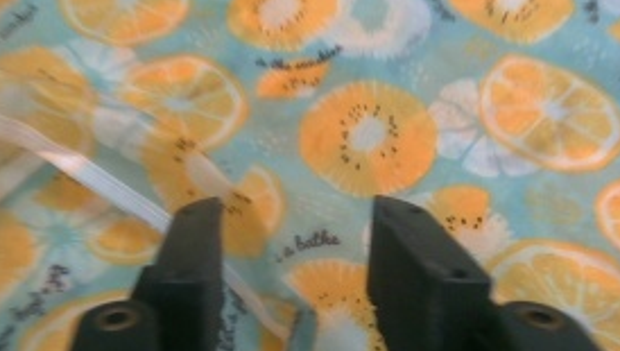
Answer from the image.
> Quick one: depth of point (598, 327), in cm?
~14.7 cm
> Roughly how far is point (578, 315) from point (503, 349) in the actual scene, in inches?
~3.8 in
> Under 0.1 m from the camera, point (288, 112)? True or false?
False
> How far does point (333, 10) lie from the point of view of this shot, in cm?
~20.9 cm
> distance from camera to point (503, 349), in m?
~0.068 m
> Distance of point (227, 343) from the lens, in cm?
~13.5 cm
